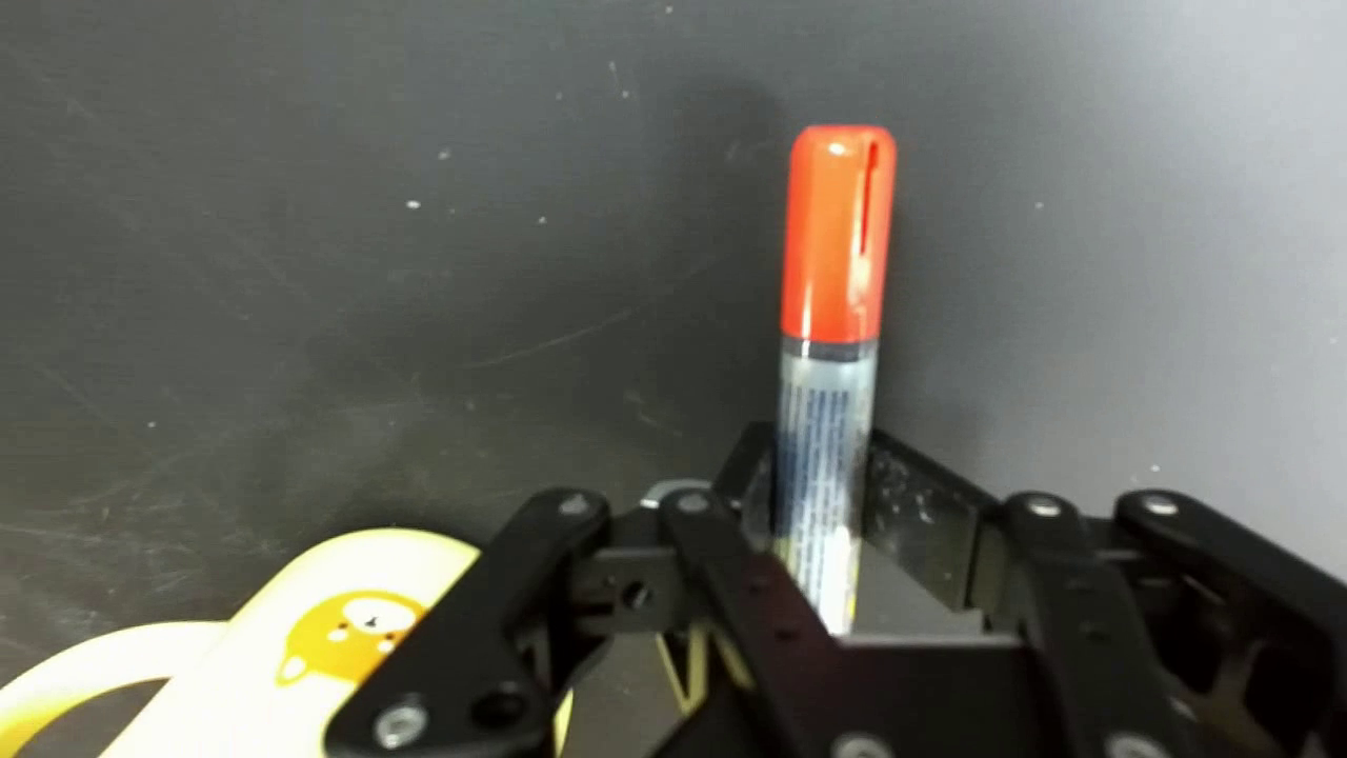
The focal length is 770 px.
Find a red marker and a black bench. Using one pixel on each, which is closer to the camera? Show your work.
Red marker: at (827, 390), depth ≈ 14.5 cm
Black bench: at (262, 315), depth ≈ 18.2 cm
Depths: 14.5 < 18.2
Closer to the camera: red marker
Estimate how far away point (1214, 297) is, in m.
0.16
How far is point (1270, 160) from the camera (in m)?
0.15
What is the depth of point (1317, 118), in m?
0.14
